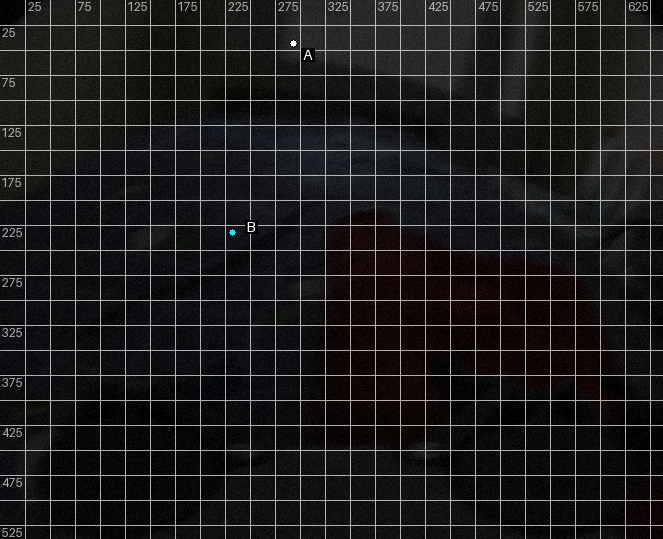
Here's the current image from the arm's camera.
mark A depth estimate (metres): 1.664
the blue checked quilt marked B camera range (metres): 0.287
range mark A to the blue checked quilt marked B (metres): 2.179
